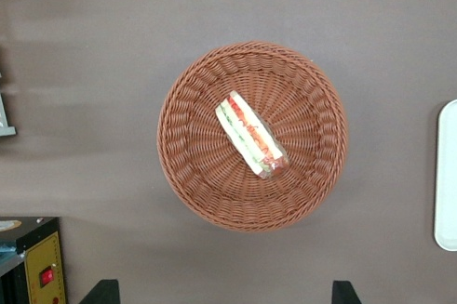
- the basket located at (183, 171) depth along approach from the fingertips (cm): 43.2
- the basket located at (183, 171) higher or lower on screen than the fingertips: higher
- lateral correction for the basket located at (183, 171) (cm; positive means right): -10.3
